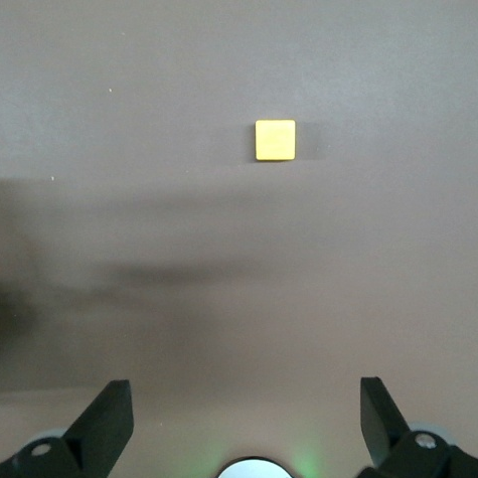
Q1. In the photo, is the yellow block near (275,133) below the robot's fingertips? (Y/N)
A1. N.

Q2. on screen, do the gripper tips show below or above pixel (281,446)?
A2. Above.

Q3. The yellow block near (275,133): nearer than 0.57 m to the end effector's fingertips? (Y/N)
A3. Y.

